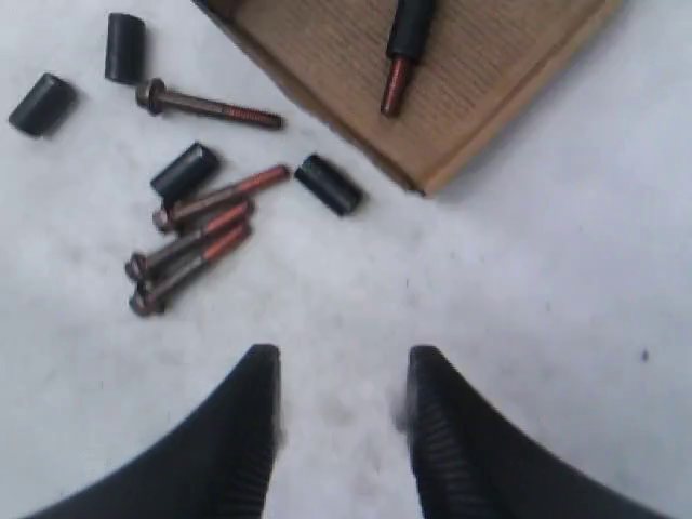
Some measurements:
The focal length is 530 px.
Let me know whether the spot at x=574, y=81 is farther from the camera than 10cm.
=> Yes
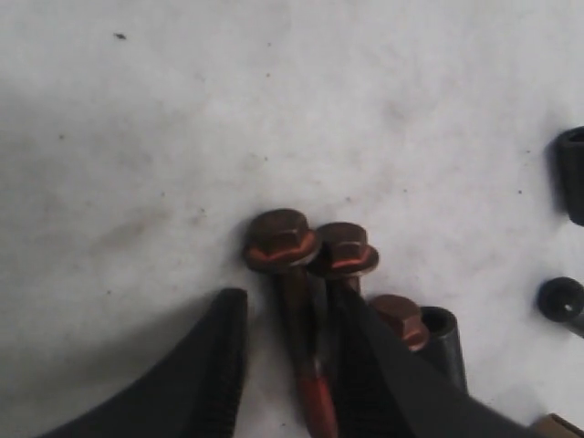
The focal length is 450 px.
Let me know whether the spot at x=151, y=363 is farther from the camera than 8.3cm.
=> Yes
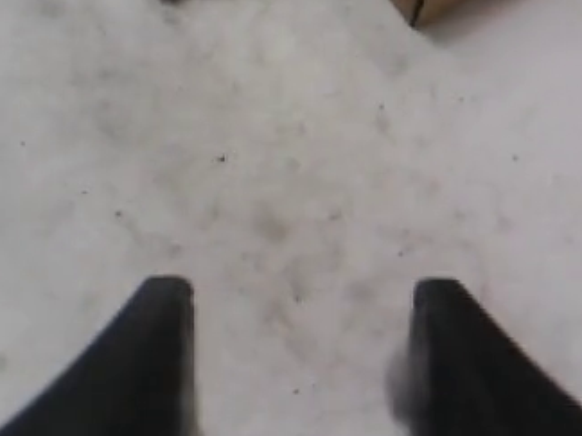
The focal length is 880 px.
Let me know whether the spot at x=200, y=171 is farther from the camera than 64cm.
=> No
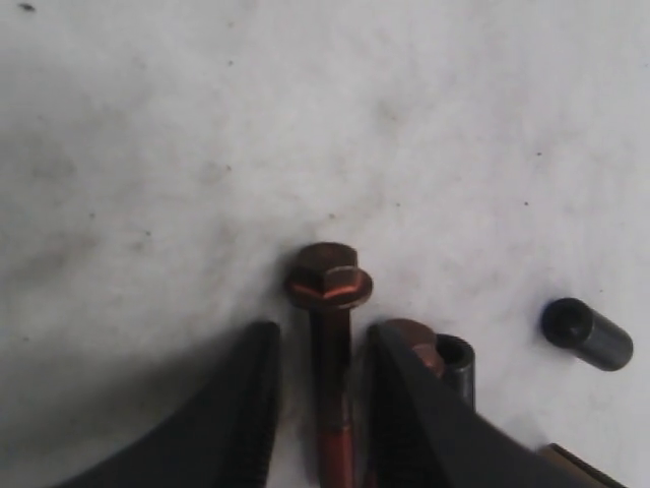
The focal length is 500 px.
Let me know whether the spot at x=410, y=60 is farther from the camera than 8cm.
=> Yes
